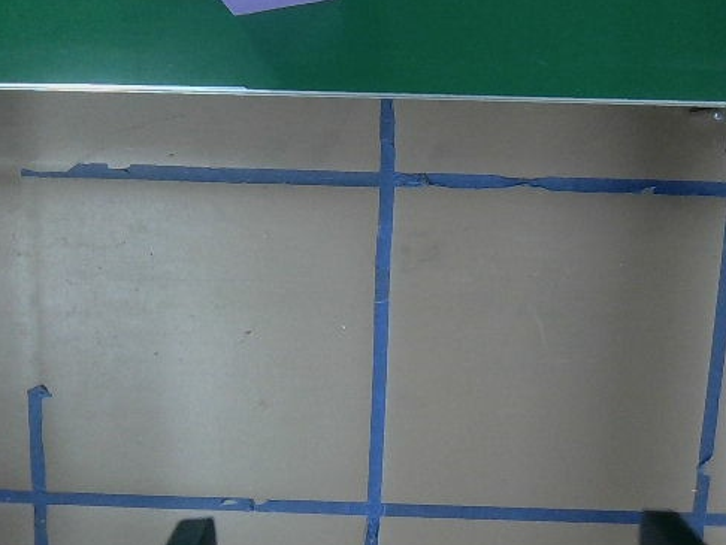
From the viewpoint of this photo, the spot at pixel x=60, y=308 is 49 centimetres away.
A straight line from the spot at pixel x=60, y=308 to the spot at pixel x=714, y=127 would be 47 centimetres long.
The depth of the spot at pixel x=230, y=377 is 50 centimetres.
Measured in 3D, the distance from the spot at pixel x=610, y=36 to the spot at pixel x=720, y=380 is 26 centimetres.
